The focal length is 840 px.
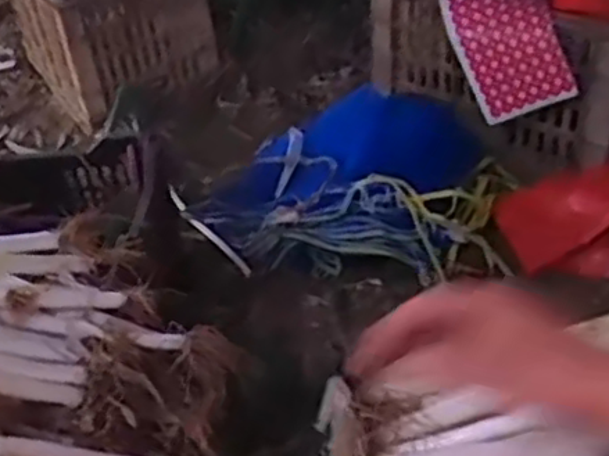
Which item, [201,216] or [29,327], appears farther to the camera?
[201,216]

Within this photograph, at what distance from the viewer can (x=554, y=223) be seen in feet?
4.44

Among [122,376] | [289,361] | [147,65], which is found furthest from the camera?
[147,65]

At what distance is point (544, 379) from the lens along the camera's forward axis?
45.8 centimetres

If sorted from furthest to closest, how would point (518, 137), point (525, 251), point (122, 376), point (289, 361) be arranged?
point (518, 137) → point (525, 251) → point (289, 361) → point (122, 376)

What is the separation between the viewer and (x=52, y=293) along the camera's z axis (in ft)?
3.23

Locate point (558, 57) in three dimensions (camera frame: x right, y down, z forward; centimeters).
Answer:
(40.9, -27.5, 138.2)

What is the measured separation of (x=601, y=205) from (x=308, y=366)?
1.678ft

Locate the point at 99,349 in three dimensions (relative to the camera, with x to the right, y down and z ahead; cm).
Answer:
(-22.2, 13.2, 90.0)

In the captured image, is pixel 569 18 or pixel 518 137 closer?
pixel 569 18

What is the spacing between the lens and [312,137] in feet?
4.76

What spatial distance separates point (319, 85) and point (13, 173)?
2.507 feet

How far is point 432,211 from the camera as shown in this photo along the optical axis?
136.8cm

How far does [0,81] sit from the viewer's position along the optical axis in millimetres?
1981

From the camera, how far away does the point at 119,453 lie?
862mm

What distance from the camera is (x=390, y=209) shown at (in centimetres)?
136.1

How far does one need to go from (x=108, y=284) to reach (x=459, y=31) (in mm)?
782

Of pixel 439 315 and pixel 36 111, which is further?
pixel 36 111

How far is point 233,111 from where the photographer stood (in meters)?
1.89

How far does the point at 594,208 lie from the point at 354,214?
0.37 metres

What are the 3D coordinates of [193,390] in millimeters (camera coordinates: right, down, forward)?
(-128, 187, 967)

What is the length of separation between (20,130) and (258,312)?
2.683 ft

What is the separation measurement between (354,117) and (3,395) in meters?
0.81
